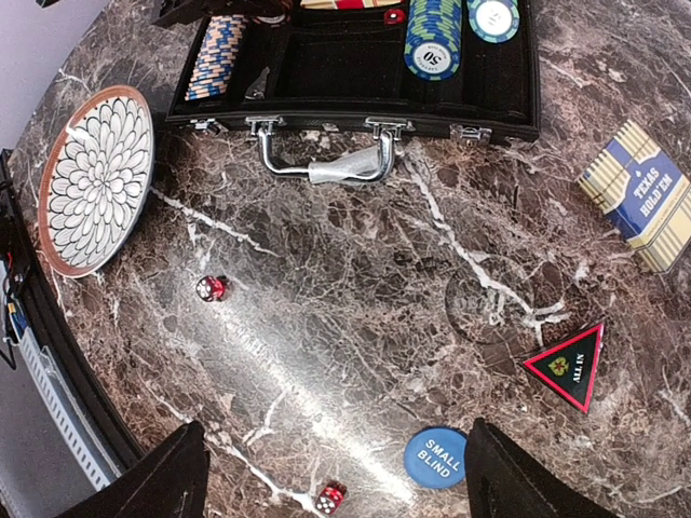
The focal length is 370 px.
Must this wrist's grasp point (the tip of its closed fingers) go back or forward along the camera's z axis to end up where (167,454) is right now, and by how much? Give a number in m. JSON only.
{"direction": "back", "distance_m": 0.021}

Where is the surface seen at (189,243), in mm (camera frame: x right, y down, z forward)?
(-126, -14, 304)

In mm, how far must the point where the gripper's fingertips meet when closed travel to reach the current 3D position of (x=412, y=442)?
165

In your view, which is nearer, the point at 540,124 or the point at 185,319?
the point at 540,124

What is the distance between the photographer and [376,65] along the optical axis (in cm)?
26.3

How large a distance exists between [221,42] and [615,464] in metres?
0.460

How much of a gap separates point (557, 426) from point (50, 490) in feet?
2.041

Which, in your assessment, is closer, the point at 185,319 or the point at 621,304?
the point at 621,304

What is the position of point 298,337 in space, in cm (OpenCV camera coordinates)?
(-2.7, 5.7, 26.6)

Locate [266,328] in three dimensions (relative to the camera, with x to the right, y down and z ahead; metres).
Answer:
(-0.052, 0.052, 0.274)

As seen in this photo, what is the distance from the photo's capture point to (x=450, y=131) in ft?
0.730

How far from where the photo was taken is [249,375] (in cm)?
27.5

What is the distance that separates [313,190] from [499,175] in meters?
0.136

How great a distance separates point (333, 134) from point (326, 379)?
0.183 metres

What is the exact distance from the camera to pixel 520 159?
0.759 ft

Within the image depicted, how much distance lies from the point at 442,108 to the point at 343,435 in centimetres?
23.3

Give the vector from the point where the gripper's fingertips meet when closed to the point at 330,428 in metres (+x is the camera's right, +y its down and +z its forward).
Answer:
(-0.004, 0.072, 0.158)

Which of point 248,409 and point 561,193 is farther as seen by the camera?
point 248,409

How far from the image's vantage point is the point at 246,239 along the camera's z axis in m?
0.287

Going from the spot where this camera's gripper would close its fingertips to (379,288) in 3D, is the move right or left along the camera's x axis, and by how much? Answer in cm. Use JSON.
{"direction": "right", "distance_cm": 3.0}

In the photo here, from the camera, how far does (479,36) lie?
23.5cm

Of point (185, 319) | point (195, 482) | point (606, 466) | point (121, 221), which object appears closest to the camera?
point (195, 482)

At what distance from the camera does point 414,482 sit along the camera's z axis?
0.229 m

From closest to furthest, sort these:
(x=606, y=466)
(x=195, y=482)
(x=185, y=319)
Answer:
(x=195, y=482)
(x=606, y=466)
(x=185, y=319)

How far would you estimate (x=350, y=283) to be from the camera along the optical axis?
0.259 m

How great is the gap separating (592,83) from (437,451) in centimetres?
29.8

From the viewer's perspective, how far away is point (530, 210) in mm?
227
